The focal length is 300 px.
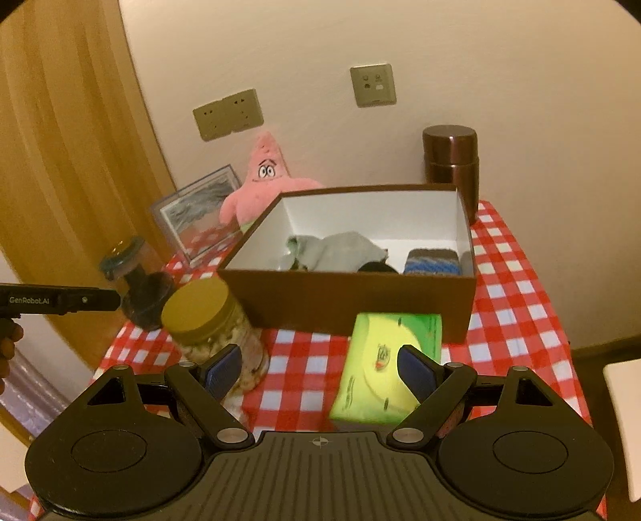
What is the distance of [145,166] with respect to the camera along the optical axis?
2.054 ft

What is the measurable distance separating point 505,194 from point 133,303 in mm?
841

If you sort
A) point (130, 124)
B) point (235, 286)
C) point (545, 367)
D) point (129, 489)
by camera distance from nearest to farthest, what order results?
point (129, 489) → point (545, 367) → point (235, 286) → point (130, 124)

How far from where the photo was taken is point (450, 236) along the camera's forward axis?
0.528 m

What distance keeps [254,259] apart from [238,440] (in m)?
0.455

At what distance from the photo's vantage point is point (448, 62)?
1.502 feet

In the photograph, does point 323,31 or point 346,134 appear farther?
point 346,134

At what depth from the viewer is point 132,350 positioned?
0.482 metres

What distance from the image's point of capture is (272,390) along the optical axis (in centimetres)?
37.7

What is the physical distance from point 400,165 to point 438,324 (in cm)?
45.1

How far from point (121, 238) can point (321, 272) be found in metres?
0.500

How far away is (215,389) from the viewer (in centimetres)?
10.7

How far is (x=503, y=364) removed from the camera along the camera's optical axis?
319 millimetres

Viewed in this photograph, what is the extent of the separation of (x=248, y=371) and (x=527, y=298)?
16.74 inches

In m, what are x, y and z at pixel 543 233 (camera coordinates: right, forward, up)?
(0.610, 0.648, 0.118)

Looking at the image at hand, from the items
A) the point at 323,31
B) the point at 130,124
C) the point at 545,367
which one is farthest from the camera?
the point at 130,124

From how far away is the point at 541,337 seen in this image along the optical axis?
326 millimetres

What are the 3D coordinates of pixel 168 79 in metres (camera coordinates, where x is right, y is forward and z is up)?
(-0.376, 0.553, 0.487)

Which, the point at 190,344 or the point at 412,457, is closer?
the point at 412,457

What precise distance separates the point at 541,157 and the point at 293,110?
594 mm

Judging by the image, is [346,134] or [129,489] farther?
[346,134]

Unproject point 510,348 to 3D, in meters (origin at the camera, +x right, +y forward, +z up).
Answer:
(0.254, 0.333, -0.096)

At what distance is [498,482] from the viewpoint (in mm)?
41
